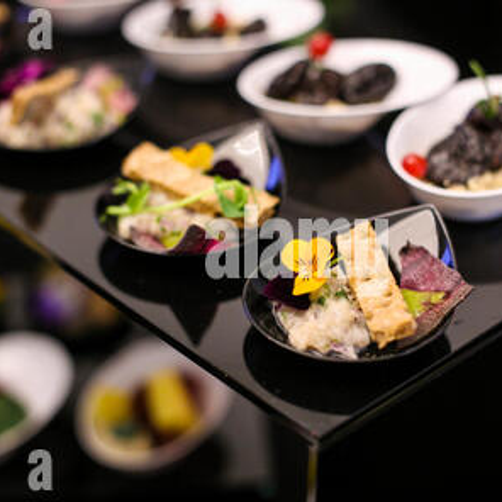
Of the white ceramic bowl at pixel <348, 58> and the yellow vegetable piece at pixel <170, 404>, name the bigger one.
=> the white ceramic bowl
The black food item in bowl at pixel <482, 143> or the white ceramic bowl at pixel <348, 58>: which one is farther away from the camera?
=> the white ceramic bowl
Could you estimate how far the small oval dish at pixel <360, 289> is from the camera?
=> 49.1 centimeters
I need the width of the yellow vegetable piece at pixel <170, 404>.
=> 2.9 centimeters
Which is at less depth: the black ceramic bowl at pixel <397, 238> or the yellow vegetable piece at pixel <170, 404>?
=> the black ceramic bowl
